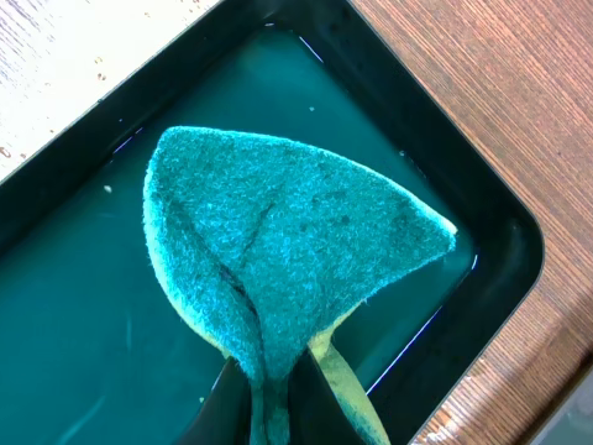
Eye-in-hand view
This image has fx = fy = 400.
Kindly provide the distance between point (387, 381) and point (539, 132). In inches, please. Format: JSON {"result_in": 7.0}
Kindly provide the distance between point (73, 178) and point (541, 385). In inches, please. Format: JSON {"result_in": 10.9}
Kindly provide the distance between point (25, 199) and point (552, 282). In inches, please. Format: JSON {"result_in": 11.1}
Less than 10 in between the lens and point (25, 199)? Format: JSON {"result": true}
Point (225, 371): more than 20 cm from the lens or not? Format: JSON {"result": false}
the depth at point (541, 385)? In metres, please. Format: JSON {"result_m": 0.241}
